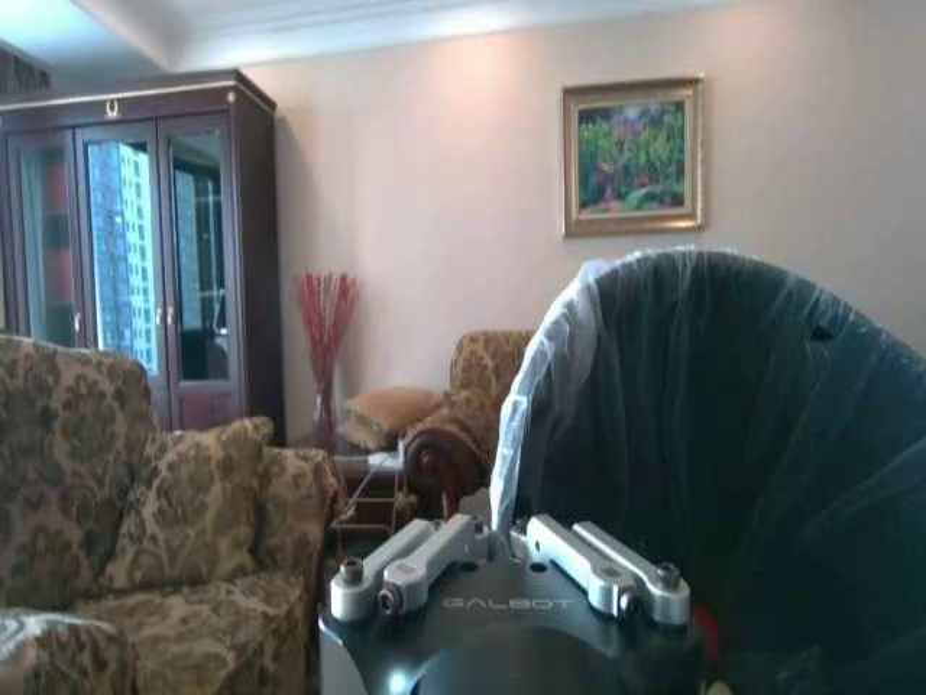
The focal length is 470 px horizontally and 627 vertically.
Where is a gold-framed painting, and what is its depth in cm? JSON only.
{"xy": [631, 133], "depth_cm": 265.9}
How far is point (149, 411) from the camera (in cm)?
156.7
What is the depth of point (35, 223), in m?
2.81
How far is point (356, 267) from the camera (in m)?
2.92
